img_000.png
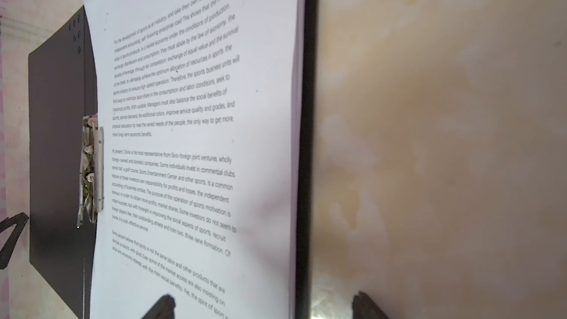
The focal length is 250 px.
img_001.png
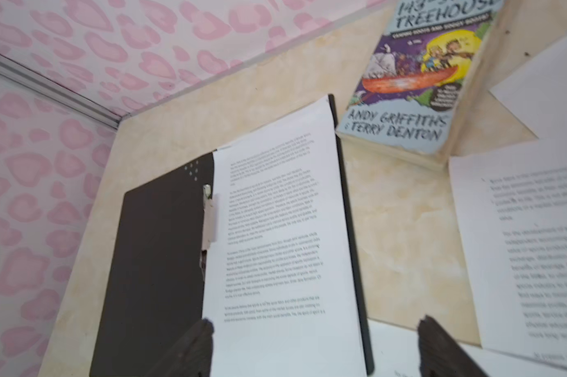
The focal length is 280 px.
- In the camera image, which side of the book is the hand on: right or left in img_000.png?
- Right.
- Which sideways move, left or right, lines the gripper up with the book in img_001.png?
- Right.
